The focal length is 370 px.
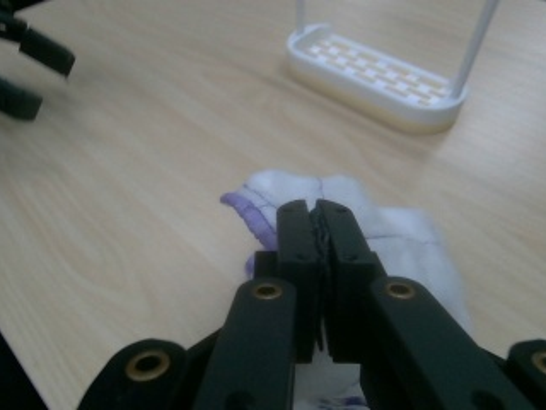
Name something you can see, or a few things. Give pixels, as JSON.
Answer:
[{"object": "cloth", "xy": [410, 238]}]

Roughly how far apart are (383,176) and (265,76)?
0.158m

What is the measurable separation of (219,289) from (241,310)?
0.161 metres

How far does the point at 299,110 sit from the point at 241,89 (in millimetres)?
61

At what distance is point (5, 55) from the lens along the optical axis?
391 mm

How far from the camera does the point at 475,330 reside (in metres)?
0.199

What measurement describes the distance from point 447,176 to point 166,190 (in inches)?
8.05

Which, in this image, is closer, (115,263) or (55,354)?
(55,354)

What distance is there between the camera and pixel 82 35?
413mm

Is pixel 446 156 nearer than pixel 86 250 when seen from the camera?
No

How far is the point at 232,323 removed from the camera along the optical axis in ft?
0.201

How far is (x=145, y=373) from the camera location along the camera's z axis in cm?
5.5

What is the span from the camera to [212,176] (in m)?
0.276

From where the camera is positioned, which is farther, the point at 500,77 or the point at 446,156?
the point at 500,77

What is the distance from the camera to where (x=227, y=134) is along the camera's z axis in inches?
11.97

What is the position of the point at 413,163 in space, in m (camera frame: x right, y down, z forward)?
(0.106, -0.031, 0.277)

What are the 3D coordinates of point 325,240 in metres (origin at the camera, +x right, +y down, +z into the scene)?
(0.013, 0.009, 0.091)

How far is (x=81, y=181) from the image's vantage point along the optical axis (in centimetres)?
27.8
